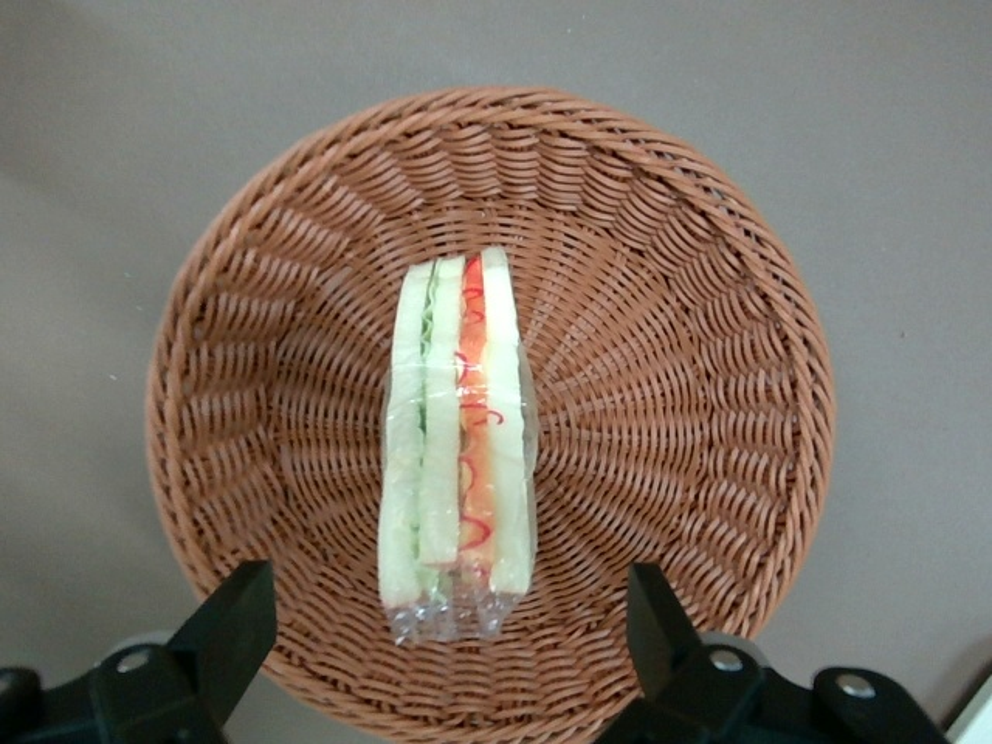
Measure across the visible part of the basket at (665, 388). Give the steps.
True span: about 28.9 cm
Edges: (148, 416), (833, 416)
Span in the image = 833 - 148 = 685 px
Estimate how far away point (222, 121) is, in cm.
28.5
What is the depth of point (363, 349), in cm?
29.1
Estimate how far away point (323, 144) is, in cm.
23.4
